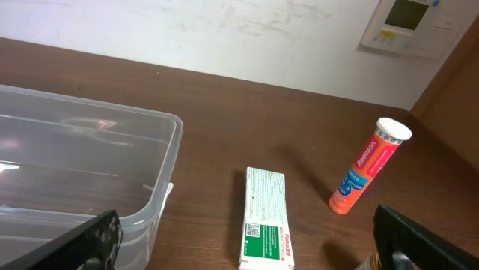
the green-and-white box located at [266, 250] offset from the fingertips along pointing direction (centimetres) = 9.1
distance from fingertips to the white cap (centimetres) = 22.8
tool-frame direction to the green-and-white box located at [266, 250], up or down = down
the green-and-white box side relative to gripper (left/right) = right
